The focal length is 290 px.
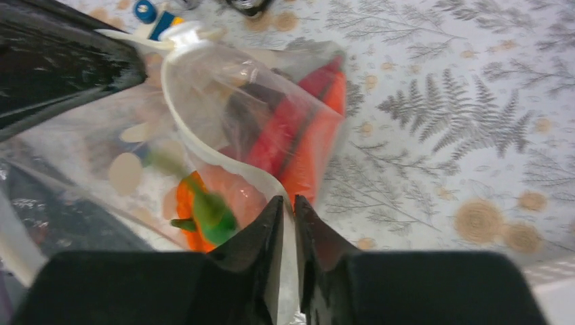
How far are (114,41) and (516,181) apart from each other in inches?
14.24

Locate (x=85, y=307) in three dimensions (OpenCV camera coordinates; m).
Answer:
(-0.022, 0.015, 0.030)

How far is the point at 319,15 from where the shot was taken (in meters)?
0.379

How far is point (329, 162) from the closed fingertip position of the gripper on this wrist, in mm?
205

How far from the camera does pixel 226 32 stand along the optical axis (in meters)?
0.407

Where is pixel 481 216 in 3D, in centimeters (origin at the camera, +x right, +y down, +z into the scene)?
(20.0, 5.3, 30.3)

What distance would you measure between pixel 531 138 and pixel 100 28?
37.8 centimetres

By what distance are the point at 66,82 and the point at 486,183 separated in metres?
0.354

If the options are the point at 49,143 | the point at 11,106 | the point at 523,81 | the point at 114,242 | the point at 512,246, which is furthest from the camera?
the point at 49,143

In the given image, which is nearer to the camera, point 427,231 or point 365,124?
point 427,231

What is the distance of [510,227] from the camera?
0.970ft

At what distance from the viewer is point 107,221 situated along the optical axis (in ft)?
1.335

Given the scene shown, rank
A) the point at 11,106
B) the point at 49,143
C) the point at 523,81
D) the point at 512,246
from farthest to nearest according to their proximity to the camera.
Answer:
the point at 49,143
the point at 523,81
the point at 512,246
the point at 11,106

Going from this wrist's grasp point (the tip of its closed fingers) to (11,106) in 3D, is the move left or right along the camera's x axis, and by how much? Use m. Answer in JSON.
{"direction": "left", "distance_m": 0.088}

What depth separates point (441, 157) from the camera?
321 millimetres

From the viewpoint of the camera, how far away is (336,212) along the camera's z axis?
0.337 metres

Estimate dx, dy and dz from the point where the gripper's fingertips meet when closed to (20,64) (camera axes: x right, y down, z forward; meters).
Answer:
(-0.080, -0.049, -0.063)

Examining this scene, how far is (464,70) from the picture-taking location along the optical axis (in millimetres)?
329

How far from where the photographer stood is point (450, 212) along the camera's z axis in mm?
310

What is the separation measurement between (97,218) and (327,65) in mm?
379

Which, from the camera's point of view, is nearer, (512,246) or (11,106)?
(11,106)

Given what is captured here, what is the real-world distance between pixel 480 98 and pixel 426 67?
6.7 cm

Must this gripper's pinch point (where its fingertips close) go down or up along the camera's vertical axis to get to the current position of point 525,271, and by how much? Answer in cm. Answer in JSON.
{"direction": "down", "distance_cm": 8.0}

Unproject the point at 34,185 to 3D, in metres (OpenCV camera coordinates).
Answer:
(-0.380, 0.029, 0.430)

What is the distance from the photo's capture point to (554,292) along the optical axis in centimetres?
21.1

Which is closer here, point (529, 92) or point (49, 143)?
point (529, 92)

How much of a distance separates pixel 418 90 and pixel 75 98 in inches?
13.05
